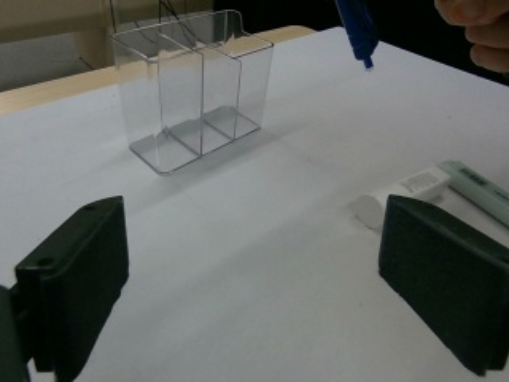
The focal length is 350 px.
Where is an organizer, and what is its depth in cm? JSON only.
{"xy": [193, 64], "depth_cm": 25.0}
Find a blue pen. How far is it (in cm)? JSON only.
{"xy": [361, 32], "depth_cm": 20.1}
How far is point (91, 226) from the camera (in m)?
0.077
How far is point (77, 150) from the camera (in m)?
0.316
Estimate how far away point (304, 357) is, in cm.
18.9
